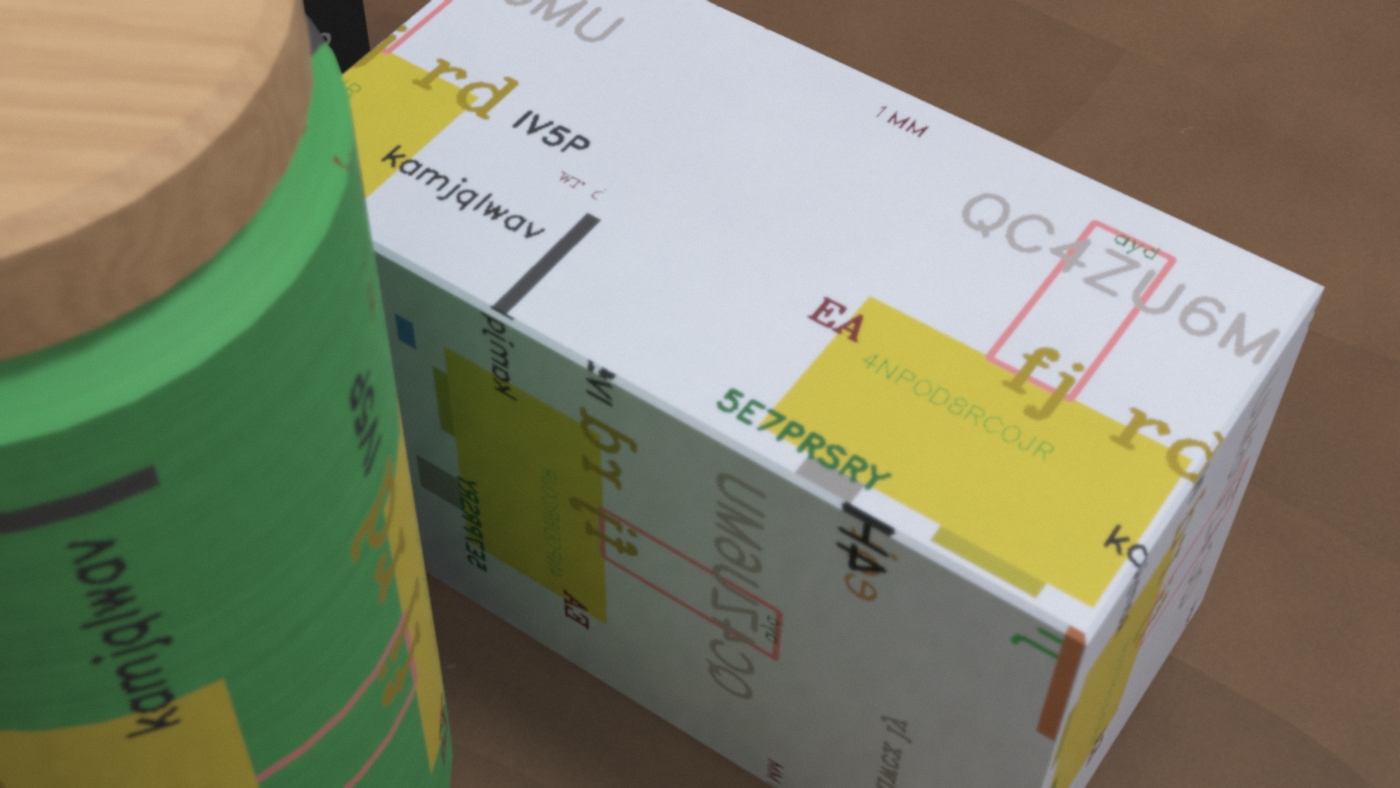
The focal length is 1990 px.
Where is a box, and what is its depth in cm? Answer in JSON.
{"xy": [802, 390], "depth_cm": 23.6}
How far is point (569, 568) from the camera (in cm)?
27.6
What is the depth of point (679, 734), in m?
0.29
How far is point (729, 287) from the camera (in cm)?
24.6
